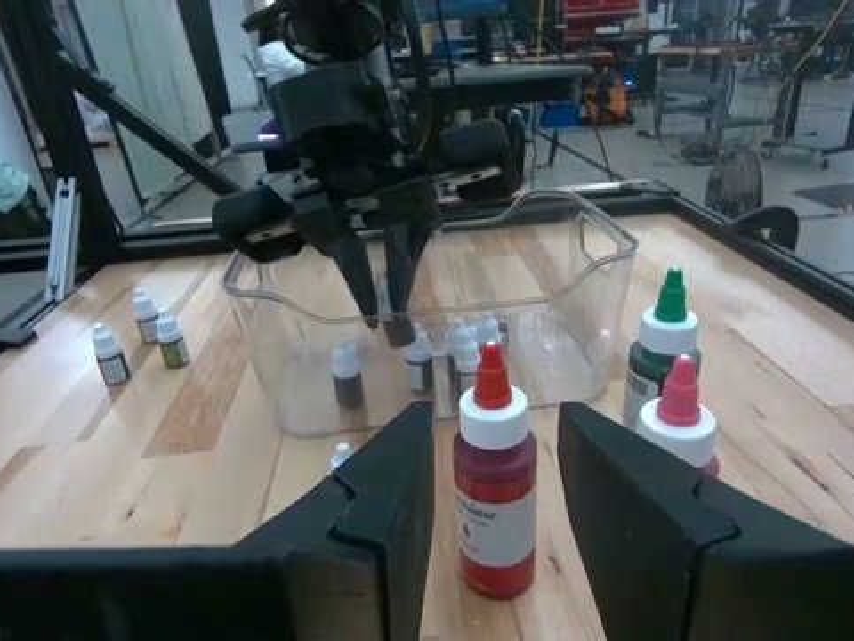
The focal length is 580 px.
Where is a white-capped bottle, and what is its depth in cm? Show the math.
Pixel: (109, 353)
Opposite edges: (96, 323), (120, 384)
Apparent size = sqrt((120 - 96)^2 + (384 - 323)^2) = 66 px
Real size ≈ 5.1 cm
Depth = focal length * real size / apparent size = 580 * 5.1 / 66 = 44.8 cm
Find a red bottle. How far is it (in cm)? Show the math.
Pixel: (497, 447)
Opposite edges: (454, 470), (536, 470)
Apparent size = 536 - 454 = 82 px
Real size ≈ 3.3 cm
Depth = focal length * real size / apparent size = 580 * 3.3 / 82 = 23.3 cm
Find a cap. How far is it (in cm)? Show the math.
Pixel: (493, 381)
Opposite edges: (492, 342), (492, 408)
Apparent size = 408 - 342 = 66 px
Real size ≈ 2.5 cm
Depth = focal length * real size / apparent size = 580 * 2.5 / 66 = 22.0 cm
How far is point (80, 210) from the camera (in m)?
0.664
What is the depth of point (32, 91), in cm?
60.3
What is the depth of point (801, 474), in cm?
31.9
